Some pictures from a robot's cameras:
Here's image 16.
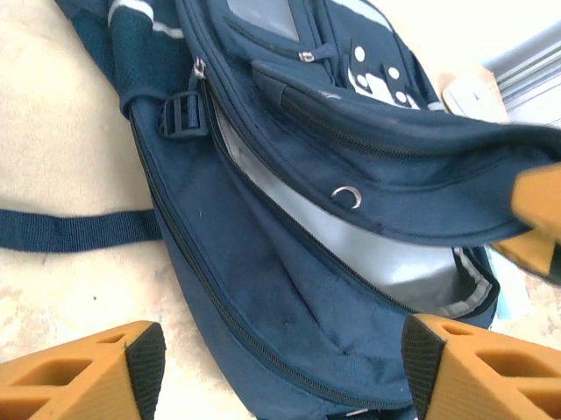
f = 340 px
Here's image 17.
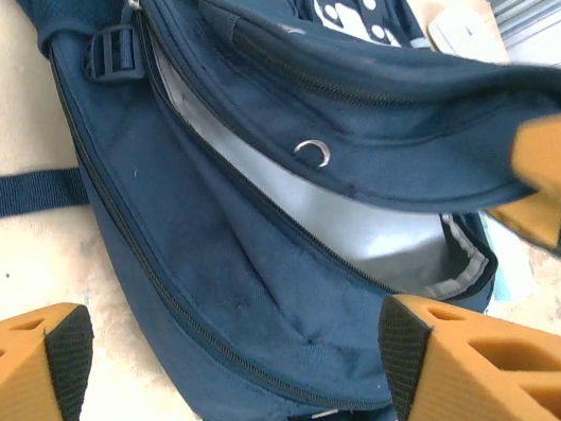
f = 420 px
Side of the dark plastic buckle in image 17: left.
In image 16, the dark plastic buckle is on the left.
